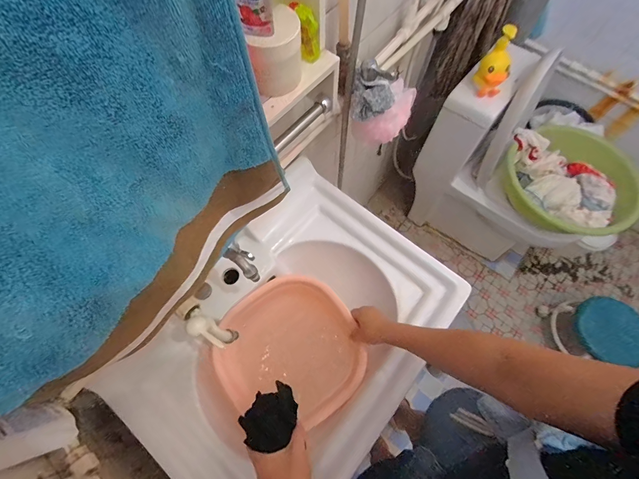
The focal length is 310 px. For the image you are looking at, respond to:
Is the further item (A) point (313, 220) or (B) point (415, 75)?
(B) point (415, 75)

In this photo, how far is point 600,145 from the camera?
1.175 metres

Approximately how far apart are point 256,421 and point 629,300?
190.4cm

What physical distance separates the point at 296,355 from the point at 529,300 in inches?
51.65

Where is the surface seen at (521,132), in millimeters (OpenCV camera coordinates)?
(714, -379, 1091)

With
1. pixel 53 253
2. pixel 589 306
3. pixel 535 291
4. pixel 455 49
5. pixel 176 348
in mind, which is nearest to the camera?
pixel 53 253

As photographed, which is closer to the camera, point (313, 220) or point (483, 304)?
point (313, 220)

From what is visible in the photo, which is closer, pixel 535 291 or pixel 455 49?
pixel 455 49

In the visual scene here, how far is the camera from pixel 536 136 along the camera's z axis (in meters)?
1.108

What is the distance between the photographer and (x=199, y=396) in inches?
22.48

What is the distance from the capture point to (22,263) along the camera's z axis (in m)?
0.208

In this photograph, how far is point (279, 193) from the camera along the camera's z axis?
15.41 inches

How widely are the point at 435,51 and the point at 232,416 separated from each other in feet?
3.647

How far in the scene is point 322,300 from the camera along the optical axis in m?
0.674

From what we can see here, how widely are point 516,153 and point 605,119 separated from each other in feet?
2.271

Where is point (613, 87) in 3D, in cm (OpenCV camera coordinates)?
(114.7, -59.3, 120.2)

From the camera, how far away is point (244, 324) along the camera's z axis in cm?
64.4

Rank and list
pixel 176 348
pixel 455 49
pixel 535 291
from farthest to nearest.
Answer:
pixel 535 291 > pixel 455 49 > pixel 176 348

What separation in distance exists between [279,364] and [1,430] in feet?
1.306

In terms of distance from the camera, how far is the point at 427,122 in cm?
114.3

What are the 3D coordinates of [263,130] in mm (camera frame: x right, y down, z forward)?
(-54, -104, 294)

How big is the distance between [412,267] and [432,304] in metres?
0.084

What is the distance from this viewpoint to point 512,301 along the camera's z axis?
1446 mm
